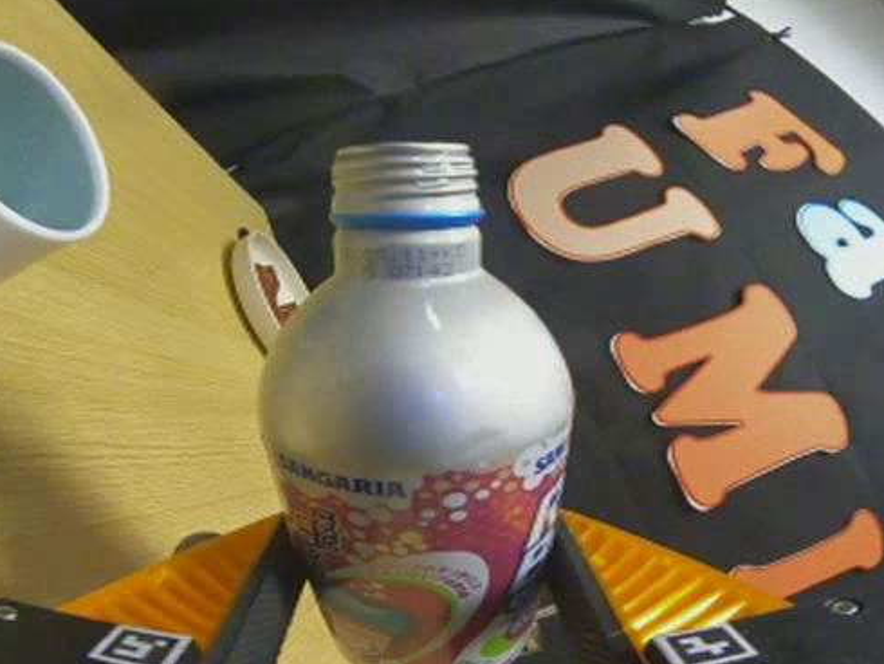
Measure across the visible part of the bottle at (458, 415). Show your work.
Actual size ≈ 5.9 cm
Edge pixels: (260, 415), (570, 415)
Apparent size = 570 − 260 = 310 px
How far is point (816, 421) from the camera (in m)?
0.707
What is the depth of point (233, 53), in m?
0.769
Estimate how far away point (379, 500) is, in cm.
10.1
